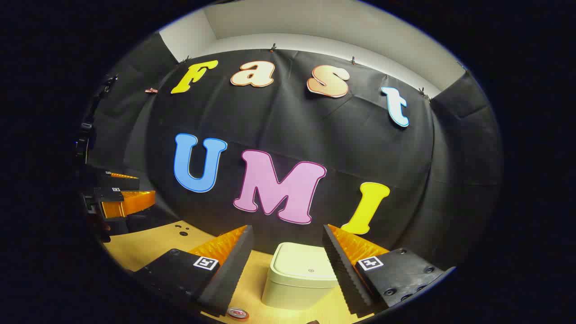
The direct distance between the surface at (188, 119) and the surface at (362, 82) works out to 0.897 metres.
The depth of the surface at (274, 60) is 0.573 metres.
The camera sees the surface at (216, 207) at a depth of 0.607 metres.
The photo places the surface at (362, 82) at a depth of 0.547 metres.
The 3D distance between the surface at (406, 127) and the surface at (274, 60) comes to 0.802 metres.
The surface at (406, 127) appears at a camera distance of 0.526 metres.
